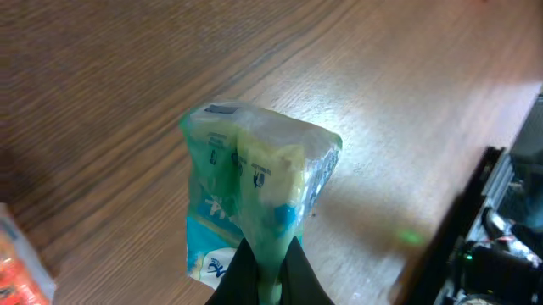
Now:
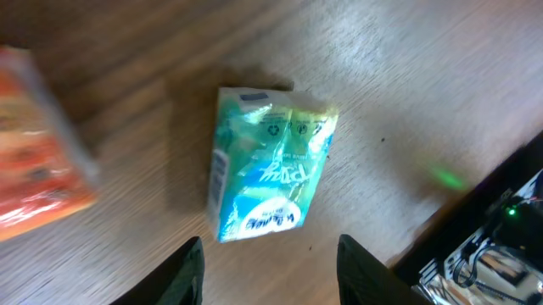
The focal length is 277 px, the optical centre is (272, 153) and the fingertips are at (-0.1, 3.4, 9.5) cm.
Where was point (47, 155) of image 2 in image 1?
[11, 278]
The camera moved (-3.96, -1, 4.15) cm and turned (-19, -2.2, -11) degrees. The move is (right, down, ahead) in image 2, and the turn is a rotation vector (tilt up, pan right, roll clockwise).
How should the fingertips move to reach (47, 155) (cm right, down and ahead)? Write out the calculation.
Match in image 1: (11, 278)
Lens distortion: small
With the camera's turn undone = (11, 278) rotated by (19, 2.2, 11) degrees = (36, 132)
Parallax in y = 132 - 155 = -23 px
Pixels from centre = 132 - 153 = -21 px
Depth = (focal length * move down - pixels from centre * move ahead) / parallax = (277 * (-1) - (-21) * 4.15) / (-23) = (-277 - (-87.15)) / (-23) = -189.85 / (-23) = 8.3 cm
Right of the camera = (x - centre x) * depth / focal length = (47 - 272) * 8.3 / 277 = -6.7 cm
Down from the camera = (y - centre y) * depth / focal length = (155 - 153) * 8.3 / 277 = 0.1 cm
From the fingertips = (right, down, depth) - fingertips = (-6.7, 0.1, 8.3) - (-0.1, 3.4, 9.5) = (-6.6, -3.3, -1.2) cm
Between the fingers? no
